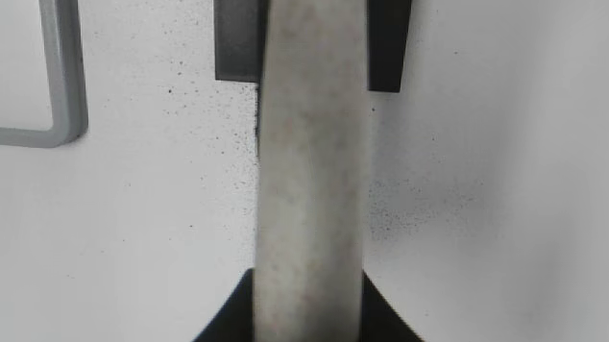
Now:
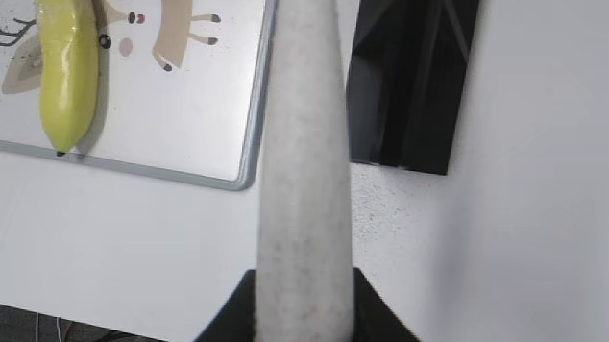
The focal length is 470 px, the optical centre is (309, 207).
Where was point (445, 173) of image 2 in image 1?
[397, 89]
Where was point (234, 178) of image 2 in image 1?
[50, 127]
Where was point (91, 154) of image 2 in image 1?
out of view
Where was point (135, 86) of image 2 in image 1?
out of view
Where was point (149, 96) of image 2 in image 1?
out of view
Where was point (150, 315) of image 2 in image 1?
out of view
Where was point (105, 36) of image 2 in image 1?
out of view
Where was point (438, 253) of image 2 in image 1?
[389, 210]
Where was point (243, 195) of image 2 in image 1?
[75, 148]
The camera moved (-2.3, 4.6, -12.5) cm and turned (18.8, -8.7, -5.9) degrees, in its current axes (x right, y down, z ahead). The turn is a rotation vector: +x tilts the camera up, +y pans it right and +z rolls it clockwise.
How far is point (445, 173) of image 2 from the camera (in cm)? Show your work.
In image 1: (397, 89)
Lens distortion: small
With the camera's turn undone = (397, 89) rotated by (-18.8, 8.7, 5.9) degrees = (475, 258)
Disparity in y = 258 − 173 = 85 px
Pixels from centre = 258 − 207 = 51 px
Depth = (focal length × move down − pixels from centre × move ahead) ÷ disparity = (470 × 4.6 − 51 × (-12.5)) ÷ 85 = (2162 − (-637.5)) ÷ 85 = 2799.5 ÷ 85 = 32.9 cm
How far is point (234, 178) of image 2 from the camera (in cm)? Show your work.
In image 1: (50, 127)
Lens distortion: small
With the camera's turn undone = (50, 127) rotated by (-18.8, 8.7, 5.9) degrees = (140, 262)
Disparity in x = 140 − 234 = -94 px
Pixels from centre = 140 − 309 = -169 px
Depth = (focal length × move right − pixels from centre × move ahead) ÷ disparity = (470 × (-2.3) − (-169) × (-12.5)) ÷ (-94) = (-1081 − 2112.5) ÷ (-94) = -3193.5 ÷ (-94) = 34.0 cm
